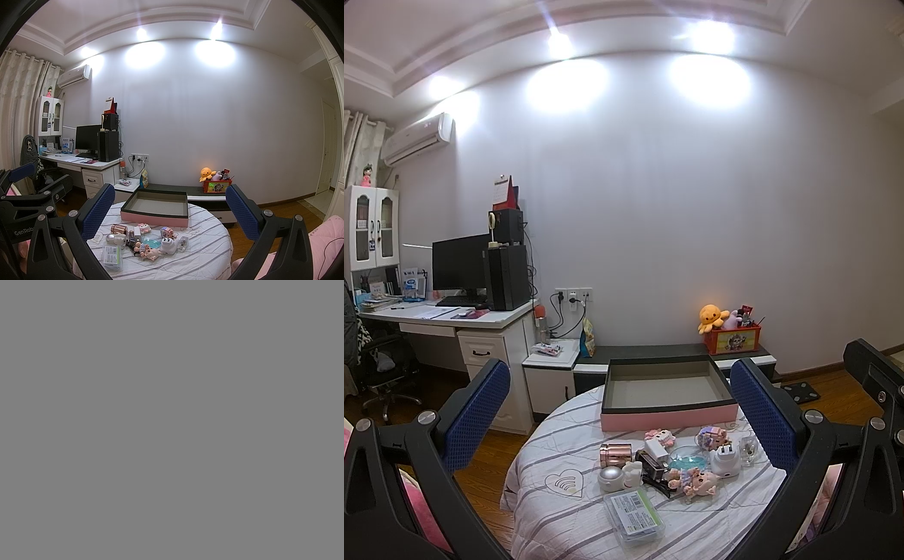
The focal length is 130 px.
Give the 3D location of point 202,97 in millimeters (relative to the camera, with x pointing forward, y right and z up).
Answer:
(1516, 412, 615)

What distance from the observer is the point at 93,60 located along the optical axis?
168.4 cm

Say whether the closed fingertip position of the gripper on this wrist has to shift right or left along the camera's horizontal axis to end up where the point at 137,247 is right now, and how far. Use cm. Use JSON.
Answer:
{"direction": "left", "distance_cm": 9.4}

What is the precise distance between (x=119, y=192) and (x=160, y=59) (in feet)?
5.87

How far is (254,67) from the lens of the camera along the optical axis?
137.7cm

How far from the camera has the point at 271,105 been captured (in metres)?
1.38

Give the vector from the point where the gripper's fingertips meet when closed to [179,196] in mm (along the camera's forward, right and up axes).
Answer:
(525, 49, -214)

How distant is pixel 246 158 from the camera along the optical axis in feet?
4.90

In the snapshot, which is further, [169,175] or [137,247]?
[169,175]

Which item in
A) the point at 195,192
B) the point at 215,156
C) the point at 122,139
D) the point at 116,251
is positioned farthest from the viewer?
the point at 122,139

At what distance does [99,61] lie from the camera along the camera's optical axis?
5.475 ft

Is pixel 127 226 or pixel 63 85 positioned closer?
pixel 127 226

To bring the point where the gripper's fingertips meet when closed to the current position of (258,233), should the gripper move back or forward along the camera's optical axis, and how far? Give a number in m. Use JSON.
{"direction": "back", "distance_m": 0.074}

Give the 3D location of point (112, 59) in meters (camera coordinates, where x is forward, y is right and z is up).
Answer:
(1.636, -0.911, 1.401)

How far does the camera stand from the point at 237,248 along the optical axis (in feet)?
2.89

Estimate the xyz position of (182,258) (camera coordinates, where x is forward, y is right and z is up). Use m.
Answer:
(0.282, 0.036, -0.318)

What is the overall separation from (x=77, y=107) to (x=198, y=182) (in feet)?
7.28

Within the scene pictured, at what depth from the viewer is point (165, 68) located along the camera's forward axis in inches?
60.94

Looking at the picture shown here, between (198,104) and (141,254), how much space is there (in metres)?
1.56

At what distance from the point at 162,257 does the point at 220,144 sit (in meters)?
1.44

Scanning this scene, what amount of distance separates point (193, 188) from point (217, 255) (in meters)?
1.29

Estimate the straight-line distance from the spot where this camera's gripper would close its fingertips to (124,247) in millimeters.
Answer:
357

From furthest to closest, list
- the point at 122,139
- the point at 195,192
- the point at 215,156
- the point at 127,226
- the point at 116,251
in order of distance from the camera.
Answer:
the point at 122,139 → the point at 215,156 → the point at 195,192 → the point at 127,226 → the point at 116,251

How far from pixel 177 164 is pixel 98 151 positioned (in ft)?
3.16

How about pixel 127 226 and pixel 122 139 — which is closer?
pixel 127 226

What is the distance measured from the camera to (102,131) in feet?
4.48

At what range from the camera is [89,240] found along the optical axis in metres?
0.30
